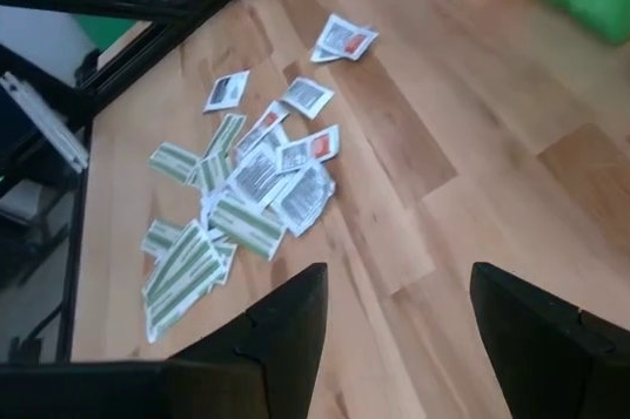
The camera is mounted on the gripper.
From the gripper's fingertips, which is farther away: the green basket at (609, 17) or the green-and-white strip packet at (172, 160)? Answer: The green-and-white strip packet.
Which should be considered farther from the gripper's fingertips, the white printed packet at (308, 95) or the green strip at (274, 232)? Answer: The white printed packet.
